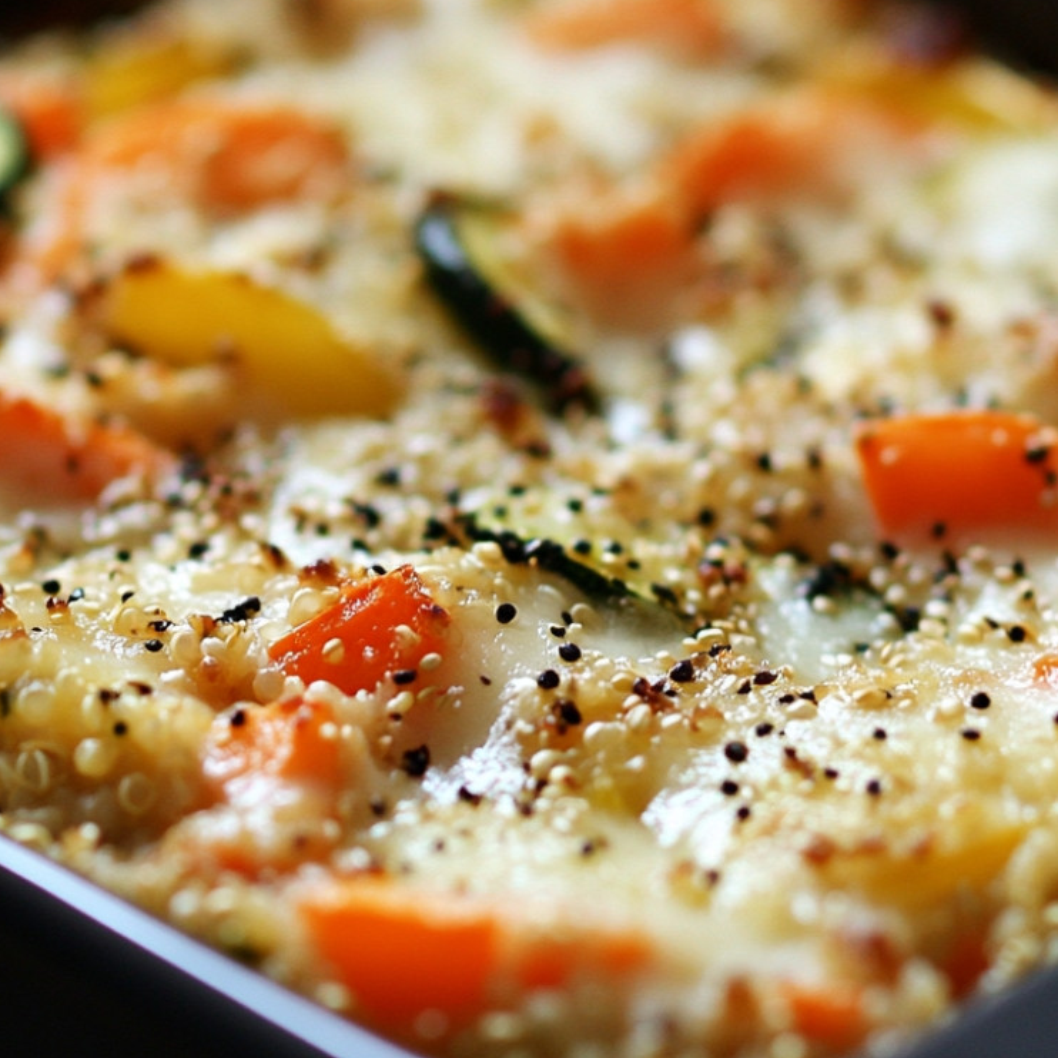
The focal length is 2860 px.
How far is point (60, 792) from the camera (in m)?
0.211
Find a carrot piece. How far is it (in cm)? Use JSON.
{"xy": [0, 444], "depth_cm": 24.0}
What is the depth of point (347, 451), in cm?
24.6
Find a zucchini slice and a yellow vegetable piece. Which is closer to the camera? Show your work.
Zucchini slice: pixel (578, 563), depth: about 22.5 cm
Yellow vegetable piece: pixel (245, 338), depth: about 25.5 cm
Comparison: 22.5 < 25.5
Closer to the camera: zucchini slice
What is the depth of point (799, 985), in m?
0.189
